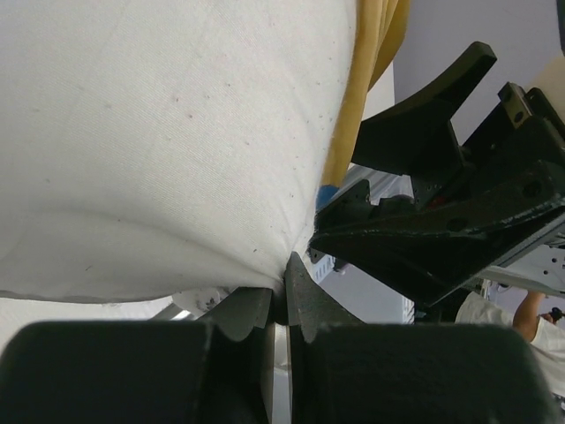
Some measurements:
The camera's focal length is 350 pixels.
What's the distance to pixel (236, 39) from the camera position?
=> Roughly 11.3 cm.
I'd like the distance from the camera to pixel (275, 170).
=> 13.1 cm or so.
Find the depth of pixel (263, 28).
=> 12.0 cm from the camera.
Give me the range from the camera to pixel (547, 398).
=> Estimated at 3.0 cm.
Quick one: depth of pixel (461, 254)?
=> Approximately 18.6 cm.
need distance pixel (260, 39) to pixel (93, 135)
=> Close to 6.5 cm.
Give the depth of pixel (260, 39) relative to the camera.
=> The depth is 12.0 cm.
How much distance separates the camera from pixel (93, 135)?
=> About 9.1 cm.
